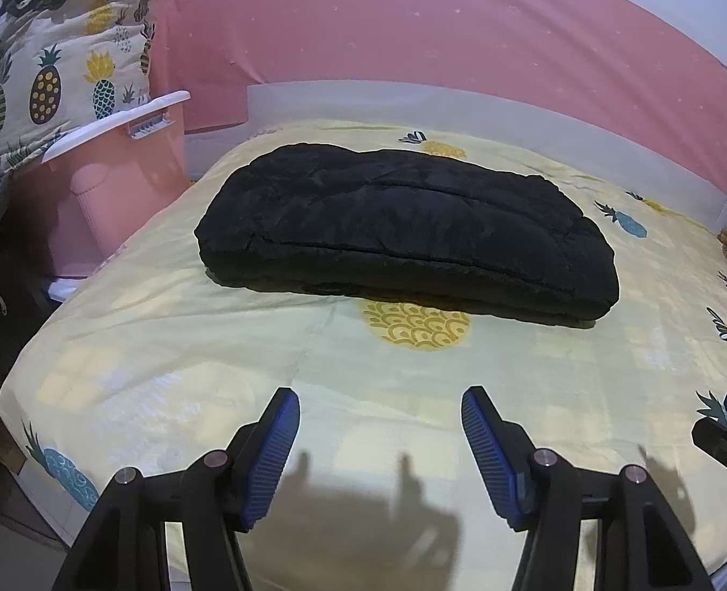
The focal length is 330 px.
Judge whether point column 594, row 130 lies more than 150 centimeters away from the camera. No.
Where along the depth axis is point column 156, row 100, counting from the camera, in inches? 19.1 inches.
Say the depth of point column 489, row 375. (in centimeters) 28.3 centimeters.
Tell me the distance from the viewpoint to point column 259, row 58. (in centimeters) 77.3 centimeters.
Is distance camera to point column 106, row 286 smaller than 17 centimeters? No.
